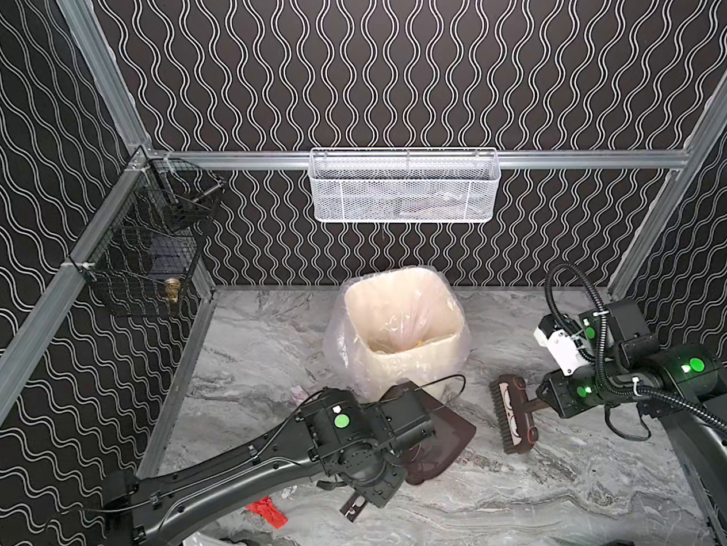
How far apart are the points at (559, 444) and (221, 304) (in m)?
0.94
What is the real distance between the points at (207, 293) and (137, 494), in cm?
92.4
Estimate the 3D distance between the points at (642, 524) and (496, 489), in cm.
28.1
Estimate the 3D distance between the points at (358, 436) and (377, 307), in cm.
51.3
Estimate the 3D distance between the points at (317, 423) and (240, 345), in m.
0.73
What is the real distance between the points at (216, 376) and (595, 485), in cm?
88.3
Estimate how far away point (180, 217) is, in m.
0.94
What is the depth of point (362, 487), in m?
0.60
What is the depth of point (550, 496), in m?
0.87
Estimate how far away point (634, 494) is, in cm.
86.8
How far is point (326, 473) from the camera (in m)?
0.46
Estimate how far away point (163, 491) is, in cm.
41.2
